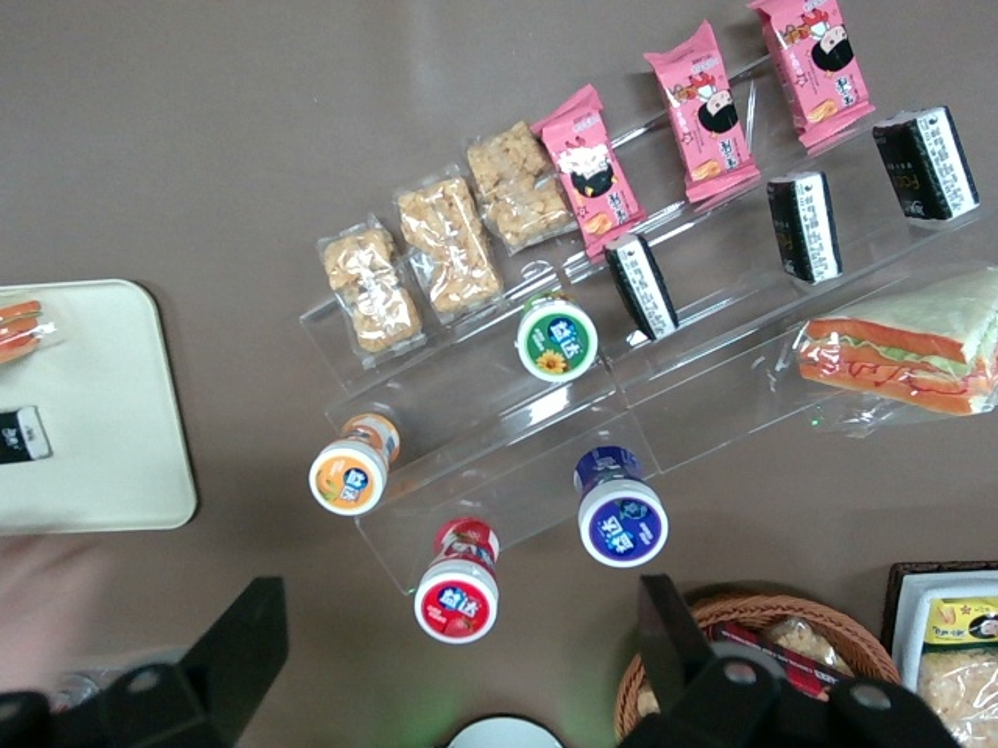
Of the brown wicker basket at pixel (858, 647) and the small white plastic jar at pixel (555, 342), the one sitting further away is the brown wicker basket.
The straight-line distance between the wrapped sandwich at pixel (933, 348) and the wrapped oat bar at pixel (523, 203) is thirty-one centimetres.
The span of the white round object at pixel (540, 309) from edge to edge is six centimetres.
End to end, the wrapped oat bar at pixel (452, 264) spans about eleven centimetres.
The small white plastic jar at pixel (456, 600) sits forty centimetres from the camera.
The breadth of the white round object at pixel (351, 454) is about five centimetres.
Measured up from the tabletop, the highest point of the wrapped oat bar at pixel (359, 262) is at five centimetres.
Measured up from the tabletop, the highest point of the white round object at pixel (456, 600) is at twenty-three centimetres.
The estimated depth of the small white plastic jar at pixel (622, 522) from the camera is thirty-eight centimetres.
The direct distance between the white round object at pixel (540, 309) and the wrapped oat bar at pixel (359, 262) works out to twenty centimetres.
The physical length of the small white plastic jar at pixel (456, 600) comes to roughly nine centimetres.
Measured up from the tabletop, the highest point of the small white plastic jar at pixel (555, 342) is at seventeen centimetres.
